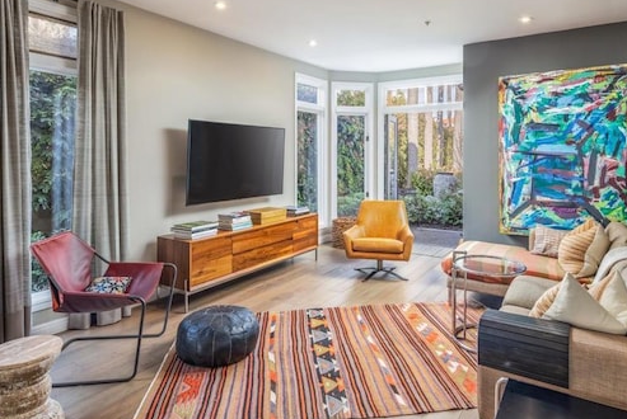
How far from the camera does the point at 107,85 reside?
3456 millimetres

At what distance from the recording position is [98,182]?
3446 millimetres

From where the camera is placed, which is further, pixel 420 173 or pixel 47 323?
pixel 420 173

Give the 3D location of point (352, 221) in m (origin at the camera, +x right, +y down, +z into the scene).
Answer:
(0.62, 0.18, 6.44)

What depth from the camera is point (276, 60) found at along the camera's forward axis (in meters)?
5.47

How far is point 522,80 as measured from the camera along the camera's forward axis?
4.49 m

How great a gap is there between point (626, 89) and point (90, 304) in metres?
5.05

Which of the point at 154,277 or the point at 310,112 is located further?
the point at 310,112

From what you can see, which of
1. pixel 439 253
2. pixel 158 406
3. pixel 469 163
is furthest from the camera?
pixel 439 253

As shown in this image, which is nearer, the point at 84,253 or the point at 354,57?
the point at 84,253

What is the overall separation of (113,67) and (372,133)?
4125 millimetres

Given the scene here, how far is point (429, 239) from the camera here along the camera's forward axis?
21.6ft

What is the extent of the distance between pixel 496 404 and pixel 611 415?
1.43 feet

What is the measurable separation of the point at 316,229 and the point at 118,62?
3.01 meters

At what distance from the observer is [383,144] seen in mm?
6652

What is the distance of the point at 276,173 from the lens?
5.28 m

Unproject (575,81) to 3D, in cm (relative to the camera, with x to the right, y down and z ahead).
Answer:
(274, -134, 421)

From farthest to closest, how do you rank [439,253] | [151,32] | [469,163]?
[439,253] > [469,163] > [151,32]

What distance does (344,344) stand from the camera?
122 inches

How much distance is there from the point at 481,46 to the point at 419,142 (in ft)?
6.25

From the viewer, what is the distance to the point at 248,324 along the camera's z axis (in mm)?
2907

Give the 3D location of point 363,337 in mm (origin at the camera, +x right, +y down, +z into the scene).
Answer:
(388, 990, 3237)

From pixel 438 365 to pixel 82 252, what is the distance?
9.01ft
